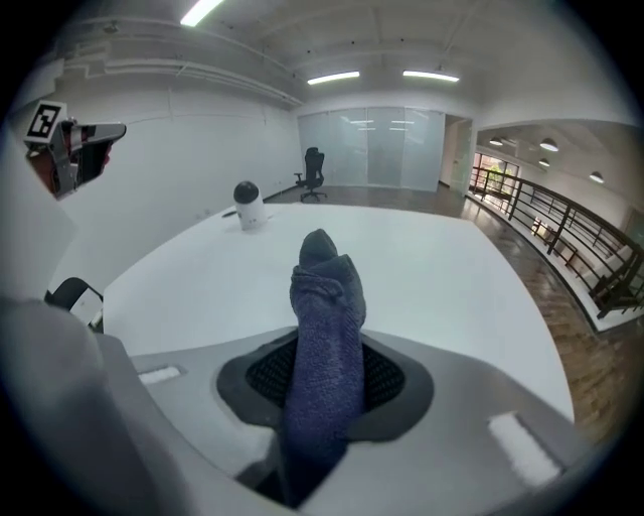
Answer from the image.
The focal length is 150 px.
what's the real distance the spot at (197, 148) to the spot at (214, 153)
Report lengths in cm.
35 cm
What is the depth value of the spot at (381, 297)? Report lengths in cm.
16 cm
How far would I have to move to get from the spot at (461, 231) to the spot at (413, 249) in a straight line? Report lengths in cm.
17 cm
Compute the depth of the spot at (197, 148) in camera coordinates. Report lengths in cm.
176 cm
